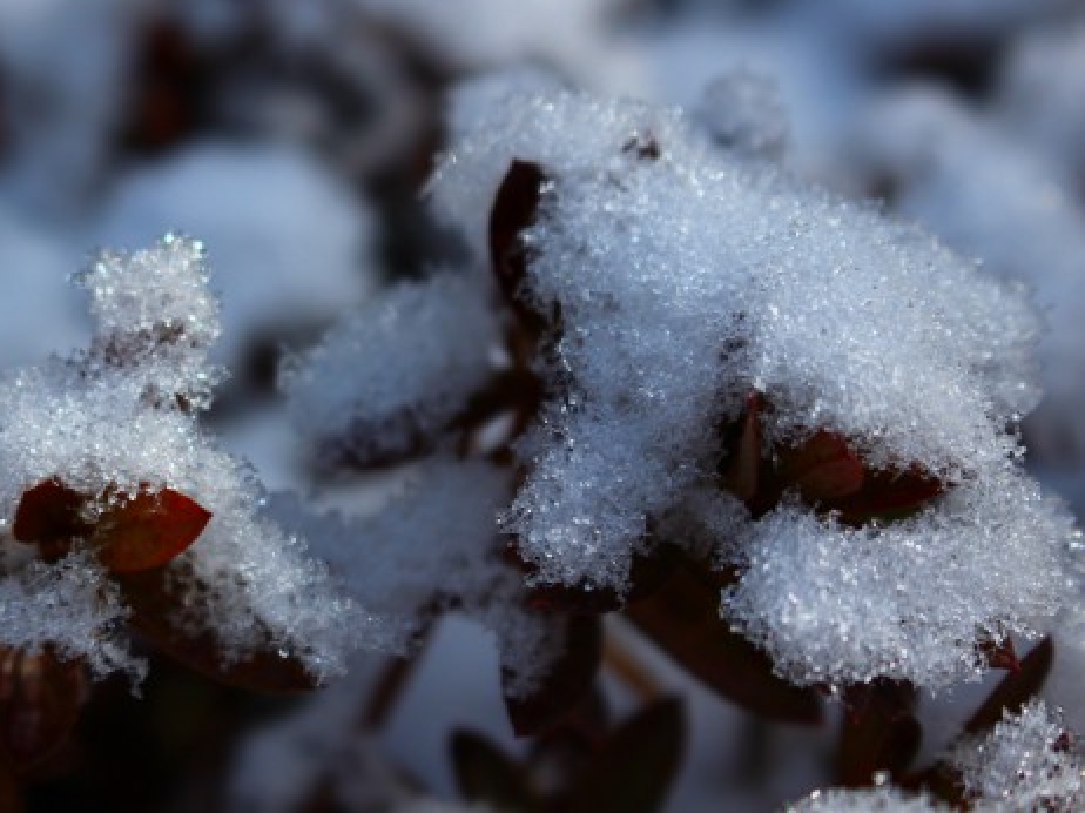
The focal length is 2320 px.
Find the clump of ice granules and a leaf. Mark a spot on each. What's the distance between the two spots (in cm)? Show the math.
Clump of ice granules: pixel (783, 339), depth ≈ 17.8 cm
Leaf: pixel (198, 642), depth ≈ 18.7 cm
Gap across the image ≈ 5.2 cm
Depth gap = 18.7 - 17.8 = 0.9 cm
Distance = sqrt(gap across the image^2 + depth gap^2) = sqrt(5.2^2 + 0.9^2) = 5.3 cm
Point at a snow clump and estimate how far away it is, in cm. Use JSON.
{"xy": [90, 449], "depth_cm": 18.1}
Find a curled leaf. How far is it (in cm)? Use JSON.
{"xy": [560, 680], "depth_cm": 19.6}
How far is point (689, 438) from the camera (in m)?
0.184
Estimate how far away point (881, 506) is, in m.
0.180
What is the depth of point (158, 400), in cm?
18.6
